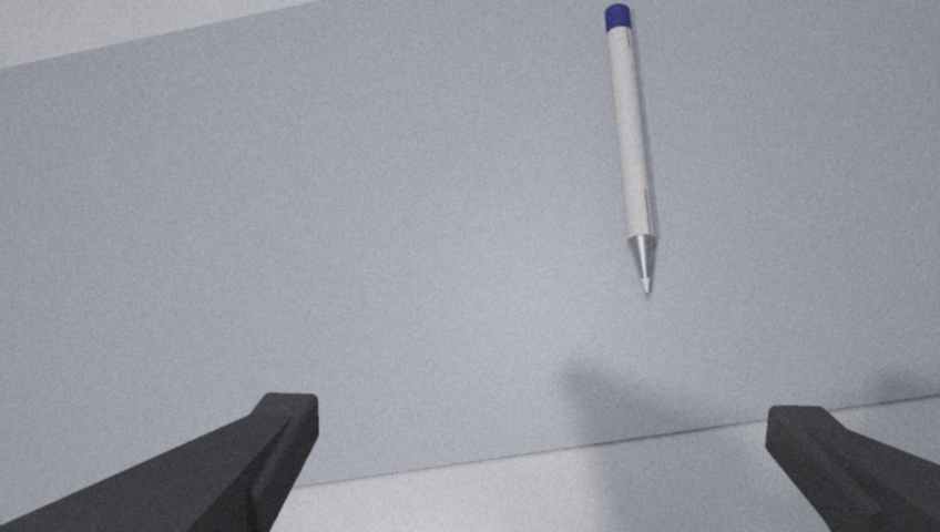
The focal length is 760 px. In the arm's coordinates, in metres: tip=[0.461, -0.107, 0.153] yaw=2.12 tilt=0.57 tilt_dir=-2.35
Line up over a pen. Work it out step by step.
Pen: at (630, 139)
Where the gripper would land: (570, 484)
Error right in the picture ~ 0.024 m
Error up in the picture ~ 0.119 m
Picture right, in the arm's axes = (cos(yaw), sin(yaw)) = (cos(2.12), sin(2.12)) = (-0.522, 0.853)
Picture up, in the arm's axes = (-sin(yaw), cos(yaw)) = (-0.853, -0.522)
Move = error right * picture right + error up * picture up = 0.024 * (-0.522, 0.853) + 0.119 * (-0.853, -0.522) = (-0.114, -0.042) m
New position = tip + move = (0.461, -0.107) + (-0.114, -0.042) = (0.347, -0.149) m
Length of the move = sqrt((-0.114)**2 + (-0.042)**2) = 0.121 m
Lined up before moving (within 0.02 m)? 0.121 >= 0.02, so no
